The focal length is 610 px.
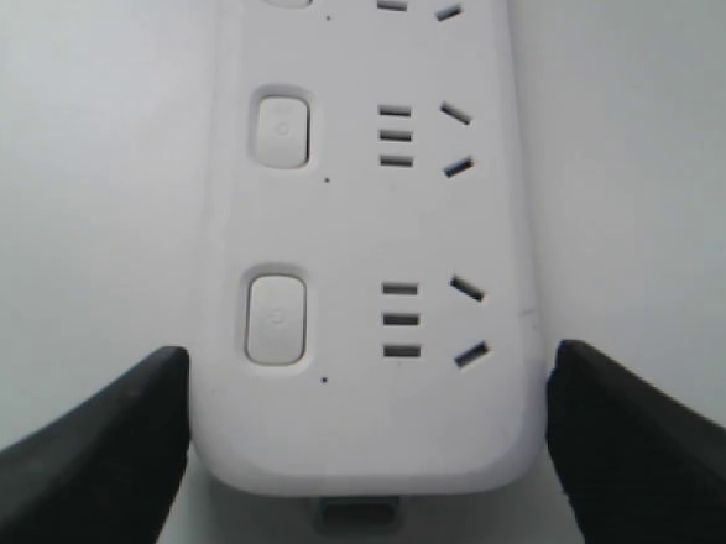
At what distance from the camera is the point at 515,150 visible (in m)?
0.139

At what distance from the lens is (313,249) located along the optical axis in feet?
0.406

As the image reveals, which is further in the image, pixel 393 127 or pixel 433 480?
pixel 393 127

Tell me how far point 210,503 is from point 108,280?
2.95 inches

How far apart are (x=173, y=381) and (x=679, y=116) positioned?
0.163 metres

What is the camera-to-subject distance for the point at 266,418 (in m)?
0.113

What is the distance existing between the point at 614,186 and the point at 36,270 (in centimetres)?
15.2

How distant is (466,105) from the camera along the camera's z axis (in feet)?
0.458

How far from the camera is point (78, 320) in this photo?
5.57 inches

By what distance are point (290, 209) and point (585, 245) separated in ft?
0.283

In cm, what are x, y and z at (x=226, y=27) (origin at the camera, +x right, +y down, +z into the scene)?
(-3.1, -5.6, 13.8)

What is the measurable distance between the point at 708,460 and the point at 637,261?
100 millimetres

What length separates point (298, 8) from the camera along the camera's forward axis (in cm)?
14.1

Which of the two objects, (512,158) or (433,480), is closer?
(433,480)

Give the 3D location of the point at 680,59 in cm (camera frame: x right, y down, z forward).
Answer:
(10.0, -6.7, 19.0)

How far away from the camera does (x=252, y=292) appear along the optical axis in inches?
4.70

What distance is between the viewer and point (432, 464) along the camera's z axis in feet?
0.374

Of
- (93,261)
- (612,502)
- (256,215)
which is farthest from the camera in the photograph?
(93,261)

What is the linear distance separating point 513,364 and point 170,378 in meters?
0.060

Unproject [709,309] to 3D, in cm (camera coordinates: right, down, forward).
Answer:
(9.4, 1.0, 16.6)

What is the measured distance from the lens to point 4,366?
0.448 ft

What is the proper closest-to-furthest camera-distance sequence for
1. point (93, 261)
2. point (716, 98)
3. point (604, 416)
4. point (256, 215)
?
point (604, 416) < point (256, 215) < point (93, 261) < point (716, 98)

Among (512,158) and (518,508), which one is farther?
(512,158)
